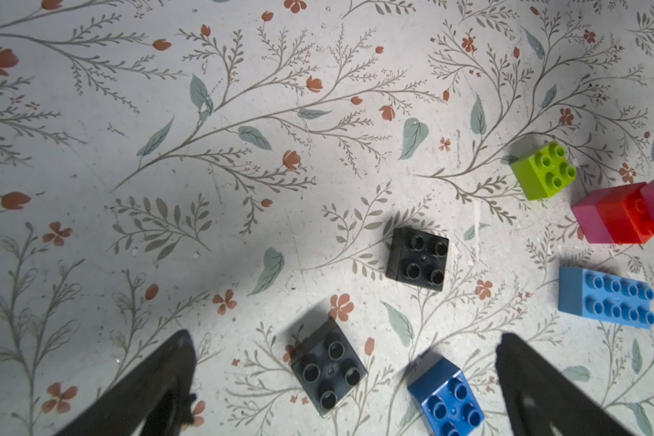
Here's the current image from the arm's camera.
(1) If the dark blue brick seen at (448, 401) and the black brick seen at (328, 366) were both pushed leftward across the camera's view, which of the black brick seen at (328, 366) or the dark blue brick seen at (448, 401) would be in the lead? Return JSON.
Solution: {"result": "the black brick"}
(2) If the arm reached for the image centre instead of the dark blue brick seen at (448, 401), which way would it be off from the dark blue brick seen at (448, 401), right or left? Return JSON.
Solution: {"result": "left"}
